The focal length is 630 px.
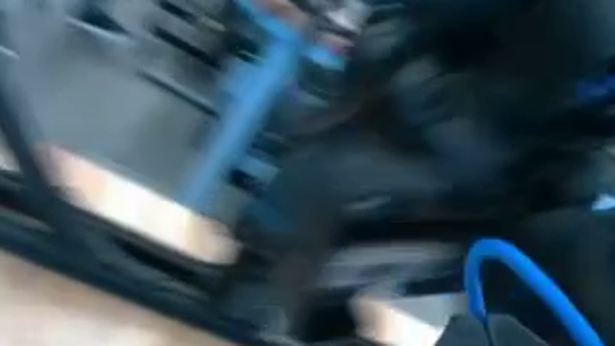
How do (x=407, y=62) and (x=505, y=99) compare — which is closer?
(x=505, y=99)

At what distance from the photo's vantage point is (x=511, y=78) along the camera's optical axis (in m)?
0.193

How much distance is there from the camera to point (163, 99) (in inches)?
110.24

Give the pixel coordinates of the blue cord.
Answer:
(573,319)

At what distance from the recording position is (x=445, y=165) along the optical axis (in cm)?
17.9

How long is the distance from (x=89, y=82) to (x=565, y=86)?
2.589 metres

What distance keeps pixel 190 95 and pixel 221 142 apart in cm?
46.0

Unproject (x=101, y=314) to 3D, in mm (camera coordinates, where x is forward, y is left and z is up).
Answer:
(497, 153, -108)

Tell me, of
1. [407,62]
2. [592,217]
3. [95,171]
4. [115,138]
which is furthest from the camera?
[115,138]

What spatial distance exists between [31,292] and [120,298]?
0.065 m

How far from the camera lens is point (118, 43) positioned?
268.2 centimetres

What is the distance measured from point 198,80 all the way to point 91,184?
2.069 metres

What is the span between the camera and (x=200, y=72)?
104.36 inches

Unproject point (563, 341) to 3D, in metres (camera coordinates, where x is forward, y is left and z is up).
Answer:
(0.155, -0.069, -0.045)

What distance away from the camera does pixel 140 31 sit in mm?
2646

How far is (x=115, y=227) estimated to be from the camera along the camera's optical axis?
549mm

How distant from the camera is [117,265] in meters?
0.527

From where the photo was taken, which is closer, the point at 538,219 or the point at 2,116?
the point at 538,219
